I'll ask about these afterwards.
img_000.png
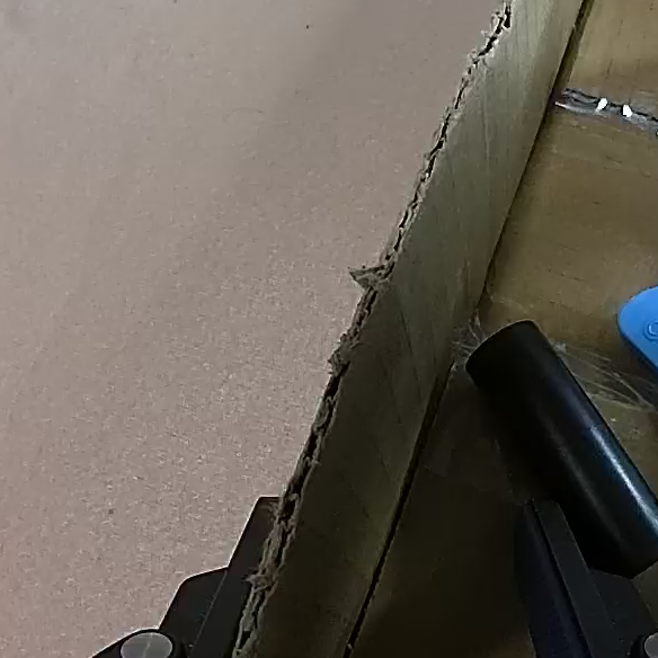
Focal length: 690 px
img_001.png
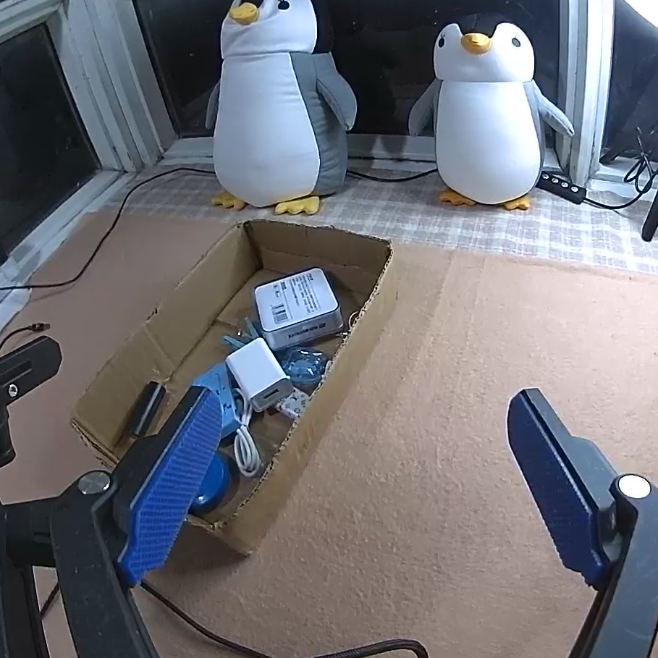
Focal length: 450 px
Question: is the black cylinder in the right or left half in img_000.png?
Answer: Right.

